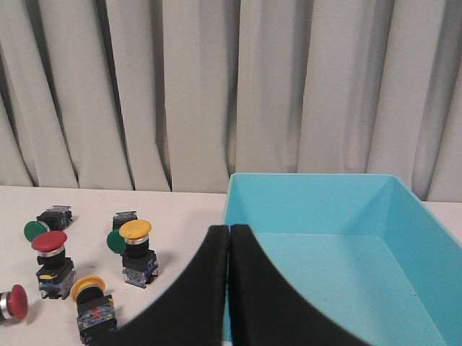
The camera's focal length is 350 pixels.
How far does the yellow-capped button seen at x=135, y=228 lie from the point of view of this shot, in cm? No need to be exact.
roughly 44 cm
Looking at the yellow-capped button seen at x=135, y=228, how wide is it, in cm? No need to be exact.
roughly 4 cm
